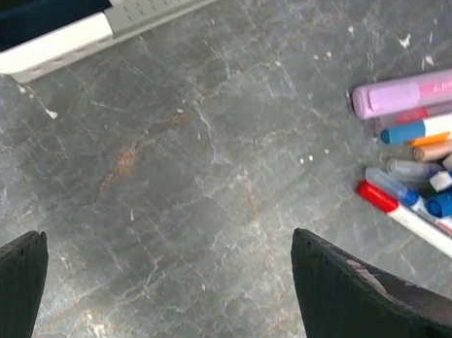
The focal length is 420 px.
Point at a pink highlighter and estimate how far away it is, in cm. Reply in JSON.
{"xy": [391, 96], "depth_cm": 30.2}
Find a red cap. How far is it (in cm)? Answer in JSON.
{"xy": [367, 190], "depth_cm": 30.8}
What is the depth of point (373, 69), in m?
0.314
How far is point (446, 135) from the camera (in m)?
0.316
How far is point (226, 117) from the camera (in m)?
0.295
